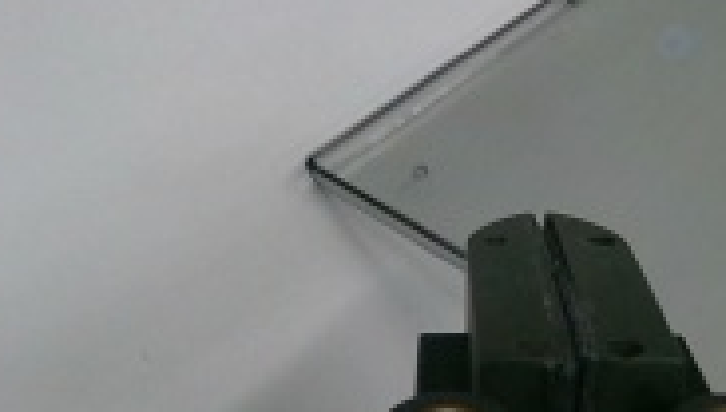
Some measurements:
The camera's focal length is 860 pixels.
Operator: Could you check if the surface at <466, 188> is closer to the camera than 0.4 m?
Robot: yes
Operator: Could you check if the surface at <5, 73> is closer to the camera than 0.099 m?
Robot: no
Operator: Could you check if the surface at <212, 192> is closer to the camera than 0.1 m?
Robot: no
